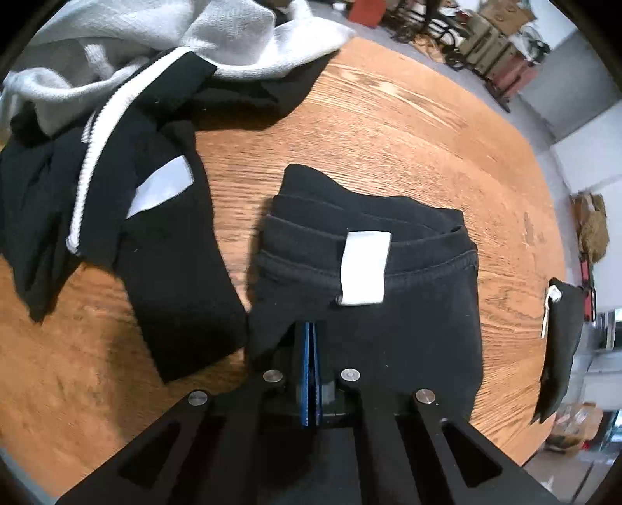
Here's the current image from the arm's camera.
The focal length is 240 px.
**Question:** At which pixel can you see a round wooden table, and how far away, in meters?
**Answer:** (388,135), 0.21 m

